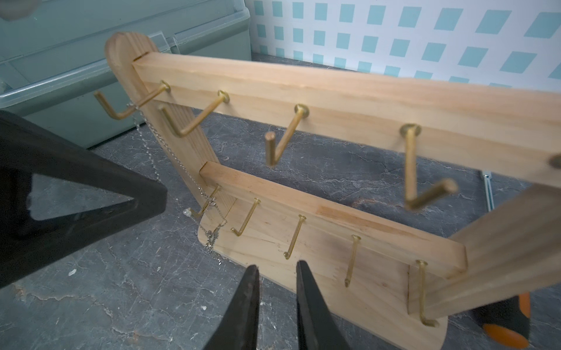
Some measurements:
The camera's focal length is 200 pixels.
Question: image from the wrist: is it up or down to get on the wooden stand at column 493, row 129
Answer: up

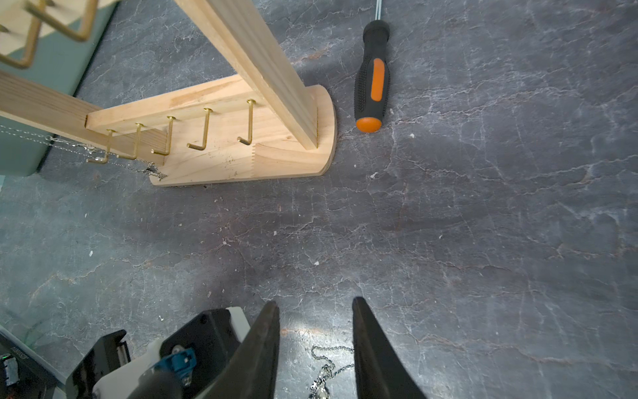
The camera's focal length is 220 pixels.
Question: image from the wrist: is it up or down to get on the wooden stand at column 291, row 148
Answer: up

